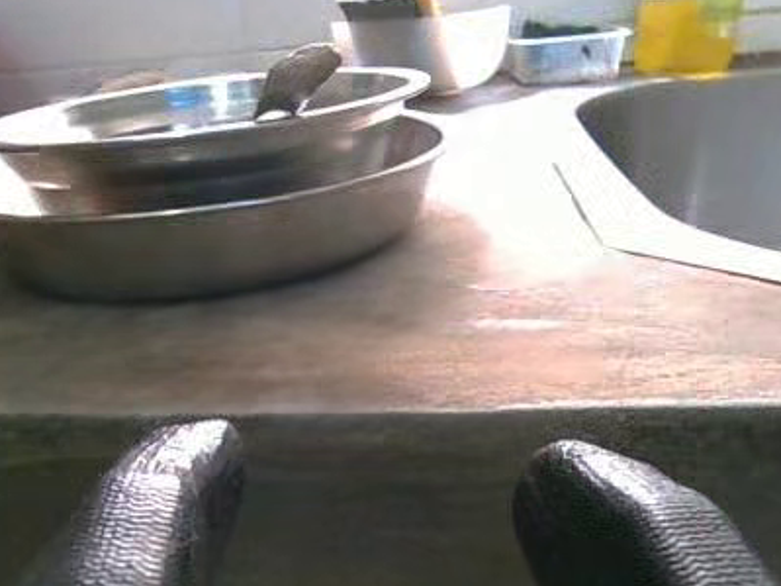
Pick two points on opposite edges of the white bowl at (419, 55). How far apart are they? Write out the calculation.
True span ≈ 11.1 cm
Opposite edges: (354, 62), (504, 47)
Apparent span = √((504 − 354)² + (62 − 47)²) = 151 px
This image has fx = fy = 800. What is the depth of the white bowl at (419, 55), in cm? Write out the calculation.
Distance from the camera = focal length × true span / apparent span = 800 × 11.1 / 151 = 58.8 cm
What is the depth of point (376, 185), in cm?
24.3
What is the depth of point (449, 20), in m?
0.55
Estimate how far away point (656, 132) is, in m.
0.59
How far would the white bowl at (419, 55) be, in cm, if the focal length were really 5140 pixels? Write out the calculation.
Distance from the camera = focal length × true span / apparent span = 5140 × 11.1 / 151 = 377.8 cm
